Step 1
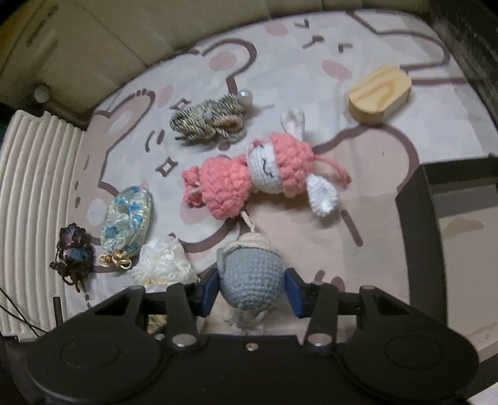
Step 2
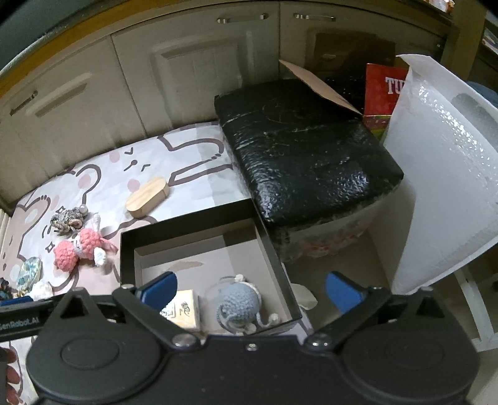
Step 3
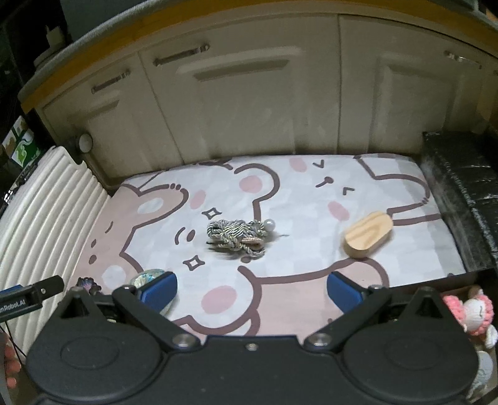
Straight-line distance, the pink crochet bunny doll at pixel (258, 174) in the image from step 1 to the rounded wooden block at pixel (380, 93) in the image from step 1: 0.155 m.
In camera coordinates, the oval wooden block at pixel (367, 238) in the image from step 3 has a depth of 0.299 m.
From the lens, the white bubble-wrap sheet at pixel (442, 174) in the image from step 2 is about 0.277 m away.
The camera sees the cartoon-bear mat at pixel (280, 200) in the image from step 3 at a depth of 0.403 m.
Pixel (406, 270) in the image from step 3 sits 0.277 m from the camera.
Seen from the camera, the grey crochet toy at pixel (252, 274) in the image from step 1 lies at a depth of 0.122 m.
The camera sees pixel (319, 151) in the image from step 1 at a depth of 0.215 m.
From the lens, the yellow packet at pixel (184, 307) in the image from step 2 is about 0.267 m away.
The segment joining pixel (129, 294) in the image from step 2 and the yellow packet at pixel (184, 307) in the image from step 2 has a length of 0.209 m.
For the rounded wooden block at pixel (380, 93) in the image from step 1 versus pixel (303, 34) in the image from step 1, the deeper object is pixel (303, 34) in the image from step 1.
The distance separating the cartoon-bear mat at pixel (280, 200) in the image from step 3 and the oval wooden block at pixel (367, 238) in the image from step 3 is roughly 0.166 m.
